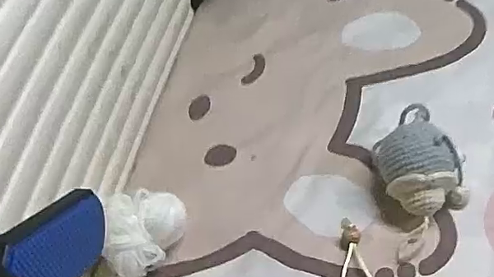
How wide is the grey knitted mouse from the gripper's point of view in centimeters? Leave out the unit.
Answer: 5.1
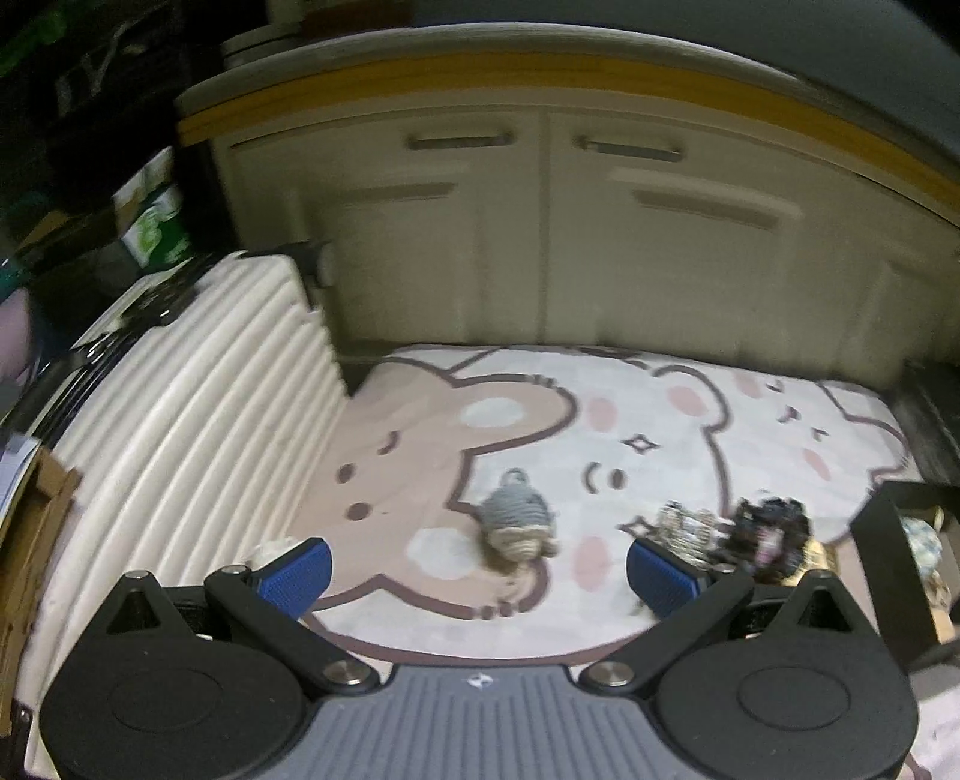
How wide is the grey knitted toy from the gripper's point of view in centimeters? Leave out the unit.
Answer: 5.3
